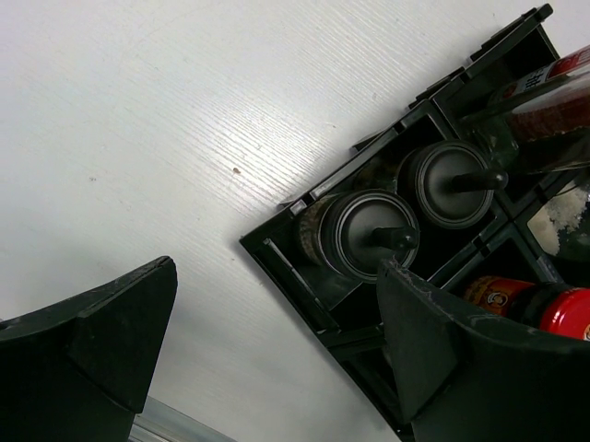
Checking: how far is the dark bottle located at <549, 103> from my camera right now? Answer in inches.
That's 10.6 inches.
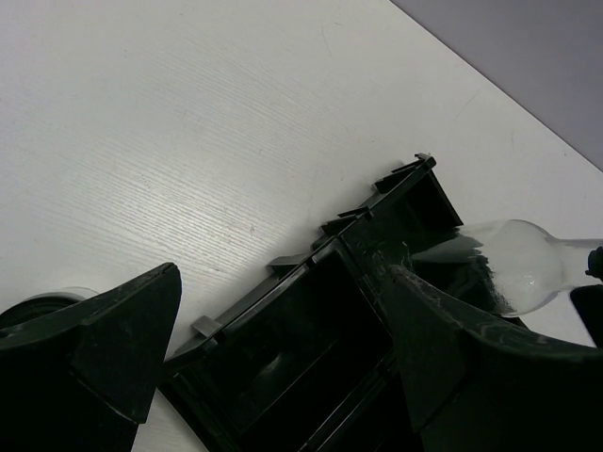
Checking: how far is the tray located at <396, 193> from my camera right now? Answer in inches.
That's 13.9 inches.
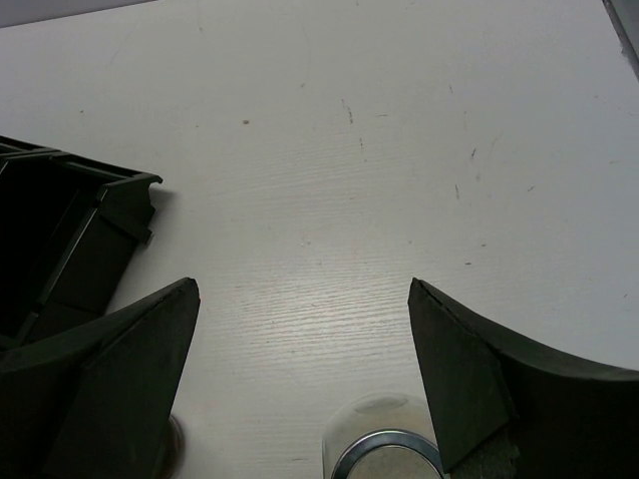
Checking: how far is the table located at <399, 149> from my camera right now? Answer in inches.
That's 15.1 inches.
